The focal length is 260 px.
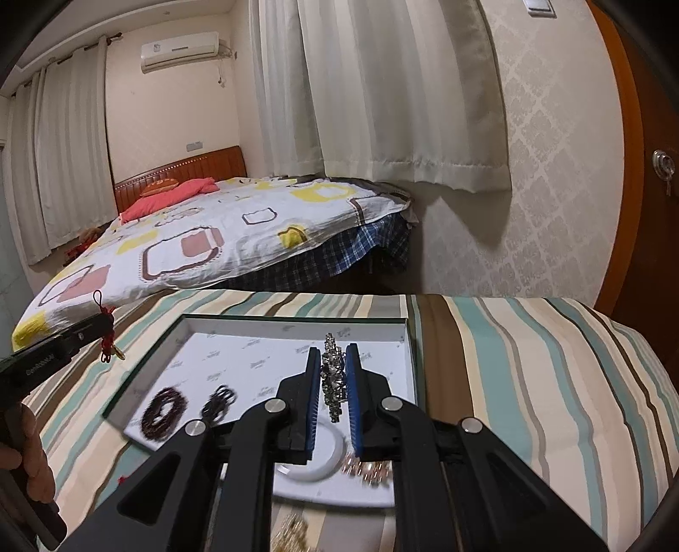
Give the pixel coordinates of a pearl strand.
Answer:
[293, 531]

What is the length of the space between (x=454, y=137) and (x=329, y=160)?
2.193ft

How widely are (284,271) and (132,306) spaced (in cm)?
44.6

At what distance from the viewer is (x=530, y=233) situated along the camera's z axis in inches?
22.09

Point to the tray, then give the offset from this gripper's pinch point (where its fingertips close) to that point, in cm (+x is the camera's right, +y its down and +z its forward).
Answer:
[297, 323], offset (-4.4, 0.4, 19.9)

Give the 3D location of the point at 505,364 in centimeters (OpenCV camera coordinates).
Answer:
(20.3, 8.6, 24.5)

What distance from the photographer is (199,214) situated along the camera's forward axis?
3.309 feet

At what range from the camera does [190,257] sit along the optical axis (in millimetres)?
650

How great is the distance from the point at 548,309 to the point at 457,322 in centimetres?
20.3

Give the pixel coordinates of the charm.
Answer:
(108,336)

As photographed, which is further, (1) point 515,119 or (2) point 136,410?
(1) point 515,119

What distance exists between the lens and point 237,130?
2.28 metres

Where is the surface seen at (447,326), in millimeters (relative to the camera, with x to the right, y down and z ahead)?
(155, 46, 320)

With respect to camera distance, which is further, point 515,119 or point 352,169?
point 352,169

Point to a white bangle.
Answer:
(323, 465)

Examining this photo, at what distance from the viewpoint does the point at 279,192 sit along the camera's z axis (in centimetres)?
108.2

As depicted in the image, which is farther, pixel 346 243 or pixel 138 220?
pixel 138 220

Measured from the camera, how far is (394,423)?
69 millimetres

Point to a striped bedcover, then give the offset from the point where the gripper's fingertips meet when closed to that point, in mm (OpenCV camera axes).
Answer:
(531,374), offset (231, 60, 96)

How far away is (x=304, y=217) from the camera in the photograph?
79.2cm

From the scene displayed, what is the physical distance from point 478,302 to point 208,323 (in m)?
0.44

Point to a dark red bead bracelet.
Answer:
[164,410]

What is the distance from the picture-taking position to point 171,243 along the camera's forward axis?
69.3cm
